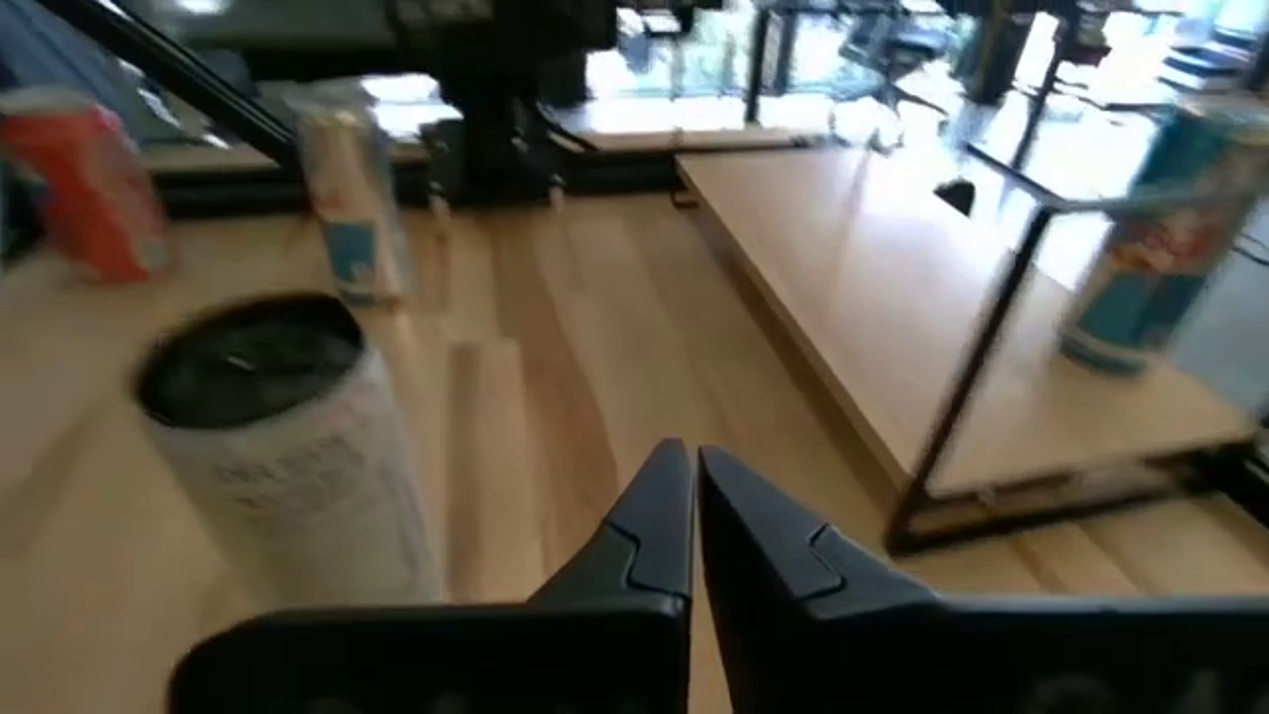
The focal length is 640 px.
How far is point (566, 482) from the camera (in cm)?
33.4
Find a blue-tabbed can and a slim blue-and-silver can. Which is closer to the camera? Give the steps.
Blue-tabbed can: at (1164, 248), depth ≈ 30.4 cm
Slim blue-and-silver can: at (342, 135), depth ≈ 38.4 cm
Comparison: 30.4 < 38.4
Closer: blue-tabbed can
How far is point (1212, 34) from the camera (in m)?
3.663
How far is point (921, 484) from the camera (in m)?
0.276
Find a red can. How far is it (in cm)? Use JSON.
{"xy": [64, 135], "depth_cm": 39.8}
